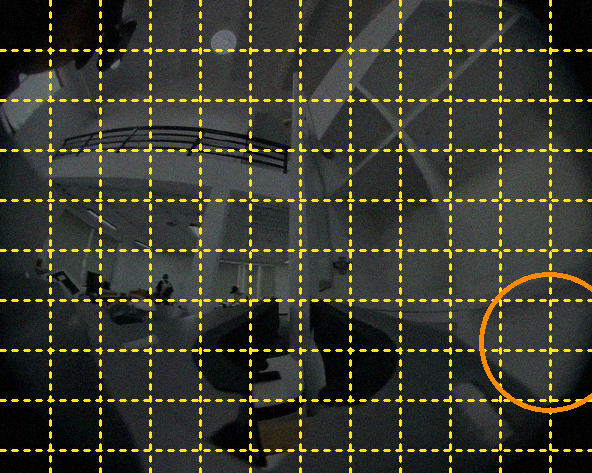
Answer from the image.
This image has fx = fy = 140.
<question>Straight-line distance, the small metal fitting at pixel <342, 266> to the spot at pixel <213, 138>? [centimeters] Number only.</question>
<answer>224.2</answer>
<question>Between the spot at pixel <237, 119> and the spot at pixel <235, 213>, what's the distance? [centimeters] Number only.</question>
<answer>189.9</answer>
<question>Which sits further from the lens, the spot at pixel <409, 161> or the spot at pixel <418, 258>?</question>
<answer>spot at pixel <418, 258></answer>
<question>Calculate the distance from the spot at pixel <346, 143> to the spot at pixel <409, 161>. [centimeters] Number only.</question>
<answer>32.7</answer>
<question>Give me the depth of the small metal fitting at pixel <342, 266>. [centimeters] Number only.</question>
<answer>33.1</answer>
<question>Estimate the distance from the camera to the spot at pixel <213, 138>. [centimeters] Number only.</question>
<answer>153.5</answer>
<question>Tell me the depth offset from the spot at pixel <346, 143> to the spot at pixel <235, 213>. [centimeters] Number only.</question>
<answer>143.3</answer>
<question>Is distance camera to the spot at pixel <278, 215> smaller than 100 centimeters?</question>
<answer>No</answer>
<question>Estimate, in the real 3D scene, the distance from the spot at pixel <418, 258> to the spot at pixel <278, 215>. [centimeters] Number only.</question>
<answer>194.1</answer>
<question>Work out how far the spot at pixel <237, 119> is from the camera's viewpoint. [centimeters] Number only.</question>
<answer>207.6</answer>
